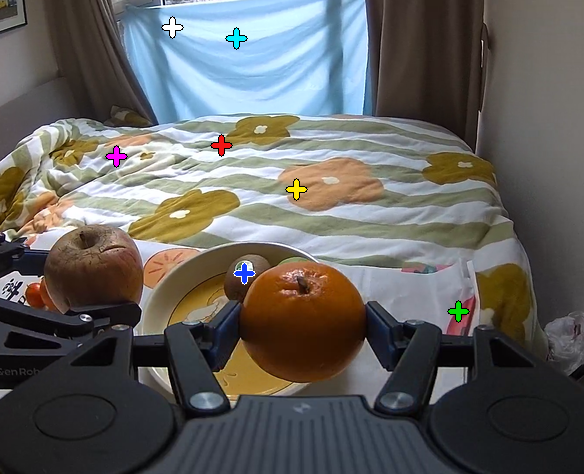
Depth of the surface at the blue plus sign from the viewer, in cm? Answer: Somewhere near 32.0 cm.
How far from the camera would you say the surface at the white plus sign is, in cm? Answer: Roughly 135.1 cm.
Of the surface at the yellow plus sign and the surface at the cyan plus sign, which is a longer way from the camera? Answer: the surface at the cyan plus sign
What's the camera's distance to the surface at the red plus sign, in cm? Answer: That's 116.1 cm.
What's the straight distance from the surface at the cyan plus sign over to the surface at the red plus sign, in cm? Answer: They're about 67.3 cm apart.
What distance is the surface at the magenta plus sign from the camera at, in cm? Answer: Somewhere near 113.4 cm.
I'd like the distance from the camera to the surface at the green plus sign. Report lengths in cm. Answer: The surface at the green plus sign sits about 28.9 cm away.
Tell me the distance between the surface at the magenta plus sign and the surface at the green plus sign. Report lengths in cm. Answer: It's about 127.5 cm.
